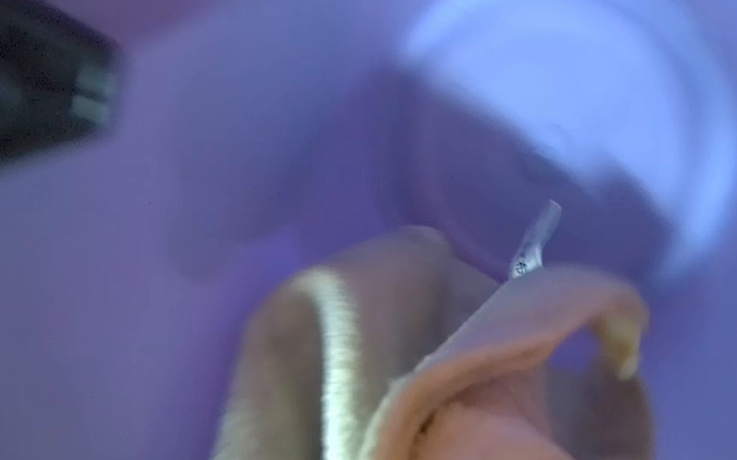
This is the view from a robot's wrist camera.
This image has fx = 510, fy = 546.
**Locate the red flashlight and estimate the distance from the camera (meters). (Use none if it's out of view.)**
none

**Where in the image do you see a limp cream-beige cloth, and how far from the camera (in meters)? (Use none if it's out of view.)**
329,435, 0.114 meters

